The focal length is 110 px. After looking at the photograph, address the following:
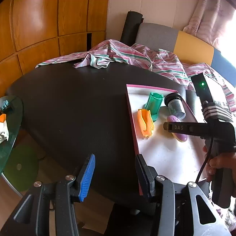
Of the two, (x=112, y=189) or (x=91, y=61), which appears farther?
(x=91, y=61)

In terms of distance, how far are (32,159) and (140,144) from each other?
61.1cm

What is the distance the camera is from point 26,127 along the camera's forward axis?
0.767 feet

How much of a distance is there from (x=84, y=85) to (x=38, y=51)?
63.7cm

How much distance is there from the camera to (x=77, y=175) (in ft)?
0.245

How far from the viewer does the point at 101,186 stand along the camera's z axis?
0.165 m

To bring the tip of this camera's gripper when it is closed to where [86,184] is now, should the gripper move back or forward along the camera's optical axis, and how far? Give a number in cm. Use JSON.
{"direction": "back", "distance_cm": 5.3}

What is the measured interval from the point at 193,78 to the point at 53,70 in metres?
0.614

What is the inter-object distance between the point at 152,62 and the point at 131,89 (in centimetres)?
48.7

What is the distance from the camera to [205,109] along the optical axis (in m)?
0.126

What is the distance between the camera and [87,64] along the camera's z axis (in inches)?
20.16

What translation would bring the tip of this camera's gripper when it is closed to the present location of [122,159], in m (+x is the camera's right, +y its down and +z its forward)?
(0.013, 0.036, 0.078)

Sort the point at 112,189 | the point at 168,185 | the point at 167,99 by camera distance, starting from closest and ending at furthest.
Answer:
the point at 168,185 < the point at 112,189 < the point at 167,99

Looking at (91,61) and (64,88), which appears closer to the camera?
(64,88)

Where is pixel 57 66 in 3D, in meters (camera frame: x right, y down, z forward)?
(-0.339, -0.300, 0.520)

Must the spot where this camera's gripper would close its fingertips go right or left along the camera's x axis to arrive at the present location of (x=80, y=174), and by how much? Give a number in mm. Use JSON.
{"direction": "left", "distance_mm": 25}

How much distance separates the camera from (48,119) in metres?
0.256

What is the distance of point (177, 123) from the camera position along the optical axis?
0.553ft

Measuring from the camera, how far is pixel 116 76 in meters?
0.445

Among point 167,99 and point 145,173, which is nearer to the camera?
point 145,173

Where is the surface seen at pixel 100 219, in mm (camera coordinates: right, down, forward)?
(-98, 597, 454)

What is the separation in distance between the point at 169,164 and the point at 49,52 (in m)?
1.030

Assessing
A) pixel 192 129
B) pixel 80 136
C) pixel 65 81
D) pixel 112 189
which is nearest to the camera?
pixel 192 129

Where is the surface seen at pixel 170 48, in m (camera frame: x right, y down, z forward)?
(0.484, -0.650, 0.795)

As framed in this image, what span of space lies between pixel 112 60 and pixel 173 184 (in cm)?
64.3

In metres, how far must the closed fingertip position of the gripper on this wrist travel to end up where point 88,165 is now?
0.044

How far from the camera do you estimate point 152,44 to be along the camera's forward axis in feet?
2.802
